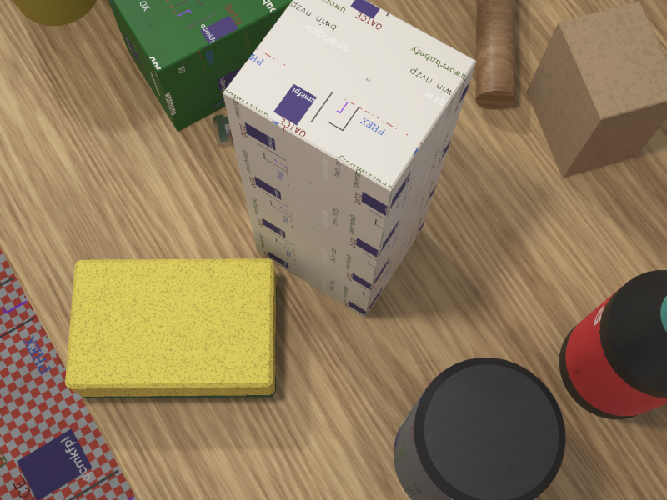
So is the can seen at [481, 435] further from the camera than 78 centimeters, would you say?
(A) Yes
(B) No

B

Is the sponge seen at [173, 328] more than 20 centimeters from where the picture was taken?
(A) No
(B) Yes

B

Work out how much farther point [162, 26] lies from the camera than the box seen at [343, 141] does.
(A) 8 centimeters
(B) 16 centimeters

B

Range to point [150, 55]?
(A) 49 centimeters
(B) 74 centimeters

A

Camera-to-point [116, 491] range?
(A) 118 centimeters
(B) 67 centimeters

A

